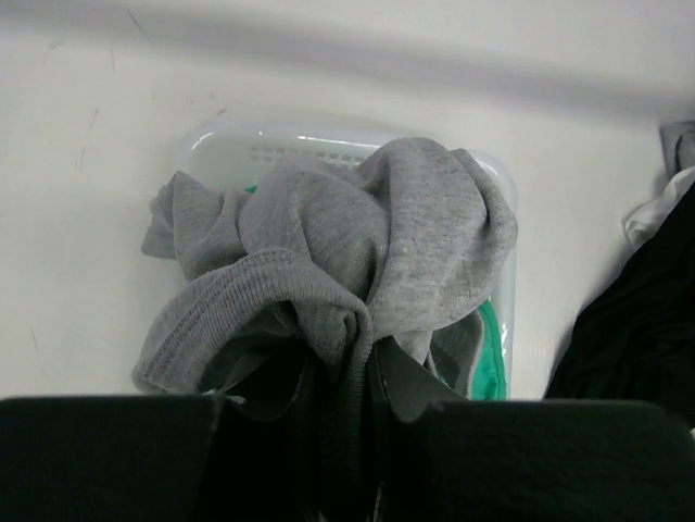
Tell me the distance from the viewpoint to point (134, 488). I need it in centimeters. Return JSON. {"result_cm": 3.0}
Is point (395, 240) farther from the camera than point (606, 104), or is it the other way around? Return JSON. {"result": "point (606, 104)"}
Please report the distance between the lens and point (544, 258). I need it in centimeters. Return JSON. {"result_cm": 44.9}
